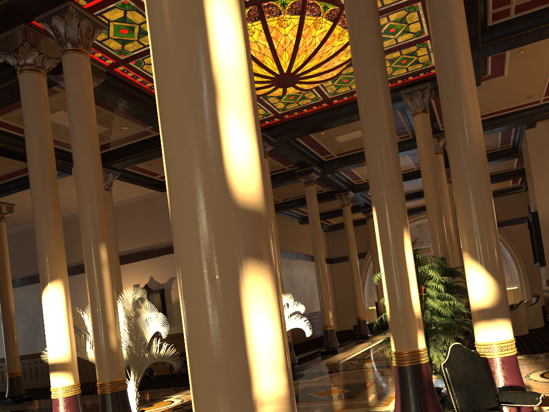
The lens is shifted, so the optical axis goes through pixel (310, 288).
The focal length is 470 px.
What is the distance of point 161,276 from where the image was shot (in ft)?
52.2

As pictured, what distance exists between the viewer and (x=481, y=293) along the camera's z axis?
4410mm

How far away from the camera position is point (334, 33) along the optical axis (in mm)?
7620

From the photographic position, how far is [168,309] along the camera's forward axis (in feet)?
51.9

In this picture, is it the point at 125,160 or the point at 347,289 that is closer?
the point at 125,160

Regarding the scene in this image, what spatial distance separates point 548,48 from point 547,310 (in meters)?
8.25

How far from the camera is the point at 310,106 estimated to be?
1083cm

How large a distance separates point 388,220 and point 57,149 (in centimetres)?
986

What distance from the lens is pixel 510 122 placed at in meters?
13.3

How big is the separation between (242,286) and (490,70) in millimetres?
11023

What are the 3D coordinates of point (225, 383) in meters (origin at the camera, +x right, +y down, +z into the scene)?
(-0.26, 0.29, 1.46)

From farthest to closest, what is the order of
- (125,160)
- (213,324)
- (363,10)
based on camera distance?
(125,160) > (363,10) > (213,324)

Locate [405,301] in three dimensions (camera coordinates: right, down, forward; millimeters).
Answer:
(940, 121, 4663)

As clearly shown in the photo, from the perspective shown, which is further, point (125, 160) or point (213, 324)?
point (125, 160)

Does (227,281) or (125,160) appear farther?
(125,160)

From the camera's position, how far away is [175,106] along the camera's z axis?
59.7 inches

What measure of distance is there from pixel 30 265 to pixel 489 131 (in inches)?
672

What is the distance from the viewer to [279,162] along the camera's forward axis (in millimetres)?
14658

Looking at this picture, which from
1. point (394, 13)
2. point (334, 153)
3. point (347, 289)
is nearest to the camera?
point (394, 13)

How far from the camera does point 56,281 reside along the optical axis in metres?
6.41

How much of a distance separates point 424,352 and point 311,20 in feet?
18.3

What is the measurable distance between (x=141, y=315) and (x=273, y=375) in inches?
221

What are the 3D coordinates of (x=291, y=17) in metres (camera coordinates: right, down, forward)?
(-0.35, -4.15, 7.13)
